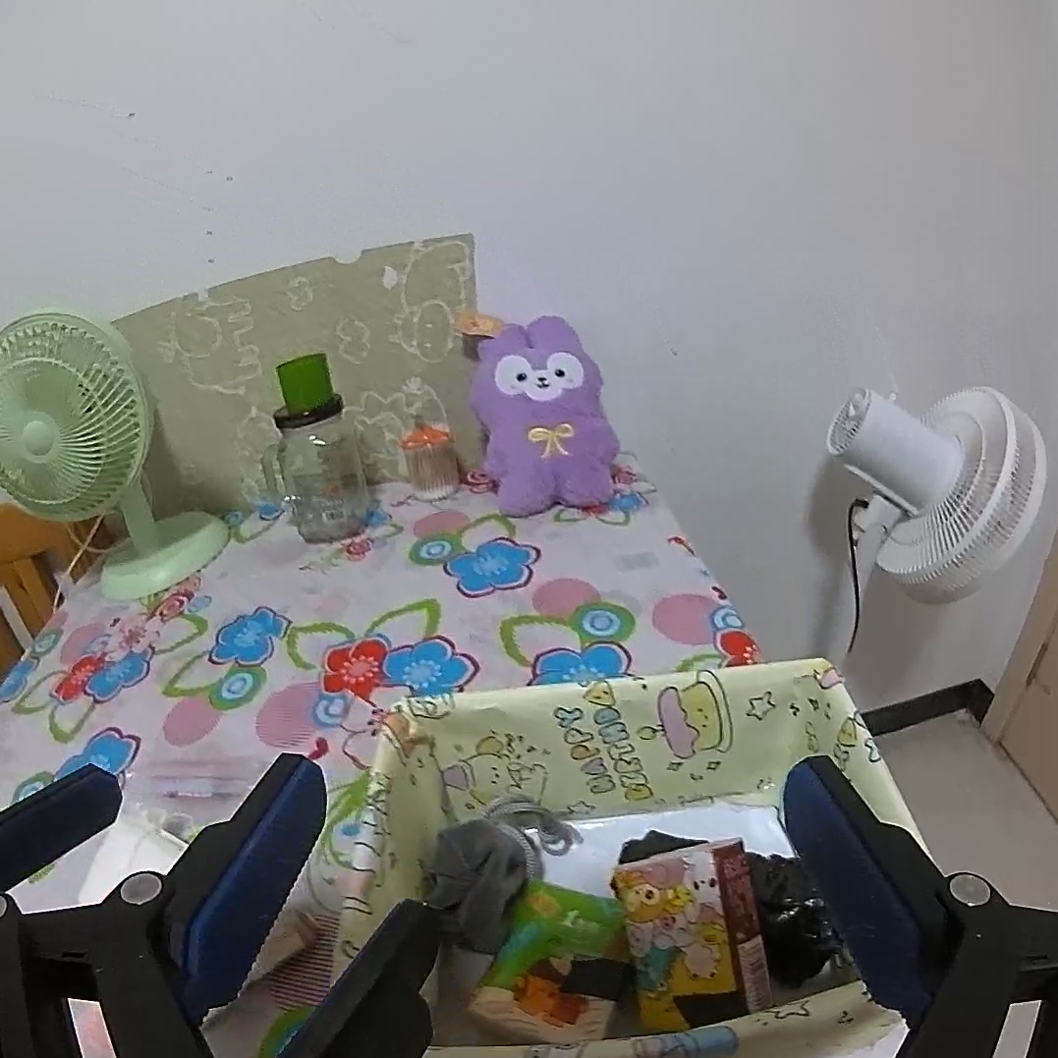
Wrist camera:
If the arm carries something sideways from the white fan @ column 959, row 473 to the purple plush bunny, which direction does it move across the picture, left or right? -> left
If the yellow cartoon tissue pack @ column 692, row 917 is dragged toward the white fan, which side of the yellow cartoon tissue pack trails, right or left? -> left
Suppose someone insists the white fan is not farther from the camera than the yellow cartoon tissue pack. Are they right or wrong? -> wrong
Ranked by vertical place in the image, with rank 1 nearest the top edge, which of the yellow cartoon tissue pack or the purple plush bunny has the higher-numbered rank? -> the yellow cartoon tissue pack
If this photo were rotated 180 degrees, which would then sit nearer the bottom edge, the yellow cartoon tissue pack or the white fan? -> the white fan
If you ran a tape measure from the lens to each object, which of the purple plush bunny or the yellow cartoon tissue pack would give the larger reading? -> the purple plush bunny
